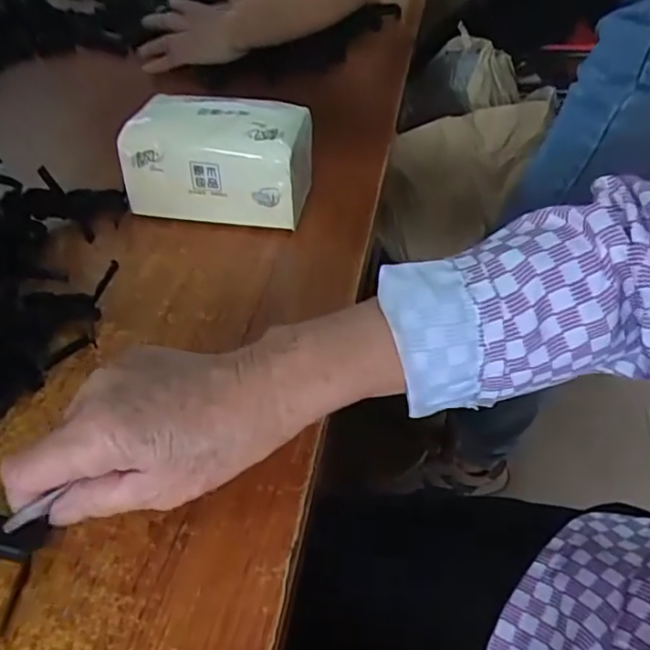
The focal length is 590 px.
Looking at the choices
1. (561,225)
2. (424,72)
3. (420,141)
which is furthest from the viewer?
(424,72)

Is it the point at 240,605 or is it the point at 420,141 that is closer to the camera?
the point at 240,605

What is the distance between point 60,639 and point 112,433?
0.089 metres

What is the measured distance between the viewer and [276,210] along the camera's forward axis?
45.3 centimetres

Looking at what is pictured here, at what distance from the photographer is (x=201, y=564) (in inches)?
10.66

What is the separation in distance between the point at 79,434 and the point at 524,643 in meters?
0.289

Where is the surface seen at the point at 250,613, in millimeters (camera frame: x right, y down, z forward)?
(-32, 125, 255)

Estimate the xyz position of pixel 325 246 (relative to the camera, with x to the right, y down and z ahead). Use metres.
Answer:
(0.000, -0.062, 0.468)

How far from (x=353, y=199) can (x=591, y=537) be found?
30.9cm

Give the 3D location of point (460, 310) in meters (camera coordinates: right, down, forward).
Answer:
(0.065, -0.007, 0.283)

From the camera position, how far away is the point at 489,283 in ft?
0.939

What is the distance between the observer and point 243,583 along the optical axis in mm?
264

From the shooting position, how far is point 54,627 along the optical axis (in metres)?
0.250

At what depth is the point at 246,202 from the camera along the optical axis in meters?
0.450

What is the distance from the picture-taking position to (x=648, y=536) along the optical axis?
37.8cm

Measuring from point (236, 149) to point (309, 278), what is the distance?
110 millimetres

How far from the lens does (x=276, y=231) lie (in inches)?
18.42

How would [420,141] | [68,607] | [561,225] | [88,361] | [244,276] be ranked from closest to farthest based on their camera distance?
[68,607], [561,225], [88,361], [244,276], [420,141]

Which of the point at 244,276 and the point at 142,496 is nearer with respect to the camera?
the point at 142,496

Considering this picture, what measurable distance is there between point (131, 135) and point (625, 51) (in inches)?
17.32

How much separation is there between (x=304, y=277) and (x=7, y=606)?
28.5 cm

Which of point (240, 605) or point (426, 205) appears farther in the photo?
point (426, 205)

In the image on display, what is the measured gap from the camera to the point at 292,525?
285mm
